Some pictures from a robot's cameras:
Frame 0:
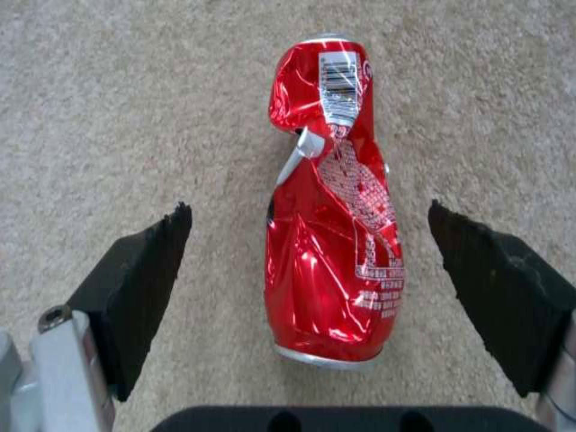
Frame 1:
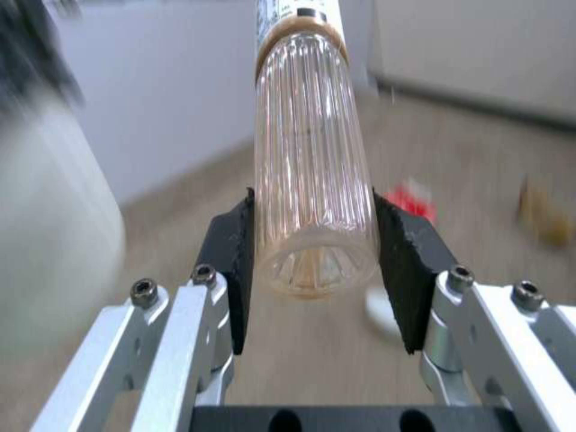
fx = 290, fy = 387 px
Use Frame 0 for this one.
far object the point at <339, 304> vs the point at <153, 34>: point at <153, 34>
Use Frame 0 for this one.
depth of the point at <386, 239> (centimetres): 12.5
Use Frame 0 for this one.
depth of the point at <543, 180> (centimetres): 18.9
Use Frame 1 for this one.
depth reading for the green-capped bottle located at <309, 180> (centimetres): 11.6
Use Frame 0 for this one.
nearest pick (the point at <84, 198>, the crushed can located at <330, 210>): crushed can located at <330, 210>
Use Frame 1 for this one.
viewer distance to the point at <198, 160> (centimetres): 101.2
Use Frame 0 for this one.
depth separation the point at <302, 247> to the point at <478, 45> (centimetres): 9.4
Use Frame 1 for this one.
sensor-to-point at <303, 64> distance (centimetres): 13.5
